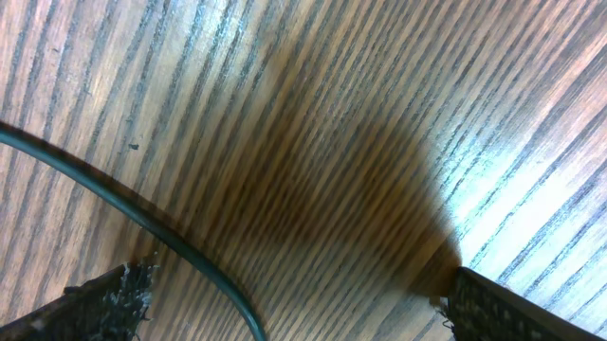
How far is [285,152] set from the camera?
0.083m

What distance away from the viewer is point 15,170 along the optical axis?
86 mm

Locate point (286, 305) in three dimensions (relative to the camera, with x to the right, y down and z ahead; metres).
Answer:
(-0.005, 0.045, 0.100)

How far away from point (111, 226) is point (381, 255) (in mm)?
82

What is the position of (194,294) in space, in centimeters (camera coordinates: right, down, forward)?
(-3.4, 4.1, 9.9)

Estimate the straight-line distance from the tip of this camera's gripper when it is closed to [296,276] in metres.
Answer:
0.002

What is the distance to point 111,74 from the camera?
77mm

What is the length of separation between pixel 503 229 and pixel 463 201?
16mm

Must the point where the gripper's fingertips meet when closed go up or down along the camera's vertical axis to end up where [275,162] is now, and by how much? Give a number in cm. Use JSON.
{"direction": "up", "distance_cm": 3.7}

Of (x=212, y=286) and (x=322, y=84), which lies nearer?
(x=322, y=84)

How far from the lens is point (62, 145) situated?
83mm

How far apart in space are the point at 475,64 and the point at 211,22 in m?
0.065

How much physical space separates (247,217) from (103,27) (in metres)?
0.060

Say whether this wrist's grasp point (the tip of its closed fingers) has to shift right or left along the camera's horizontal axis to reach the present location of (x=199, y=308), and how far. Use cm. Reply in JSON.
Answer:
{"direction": "left", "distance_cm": 3.3}

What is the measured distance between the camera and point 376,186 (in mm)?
86

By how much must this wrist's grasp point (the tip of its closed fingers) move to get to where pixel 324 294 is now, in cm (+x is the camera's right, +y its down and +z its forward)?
(0.8, 0.5, 0.4)

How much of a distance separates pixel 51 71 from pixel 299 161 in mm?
67

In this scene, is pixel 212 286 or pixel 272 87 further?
pixel 212 286

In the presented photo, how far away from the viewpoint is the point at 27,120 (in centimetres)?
8.1

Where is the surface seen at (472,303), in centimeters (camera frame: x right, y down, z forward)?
(4.7, 3.6, 8.3)

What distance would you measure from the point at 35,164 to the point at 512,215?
136mm

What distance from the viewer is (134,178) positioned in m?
0.086

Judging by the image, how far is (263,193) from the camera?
0.087 meters

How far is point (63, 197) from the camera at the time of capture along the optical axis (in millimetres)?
88
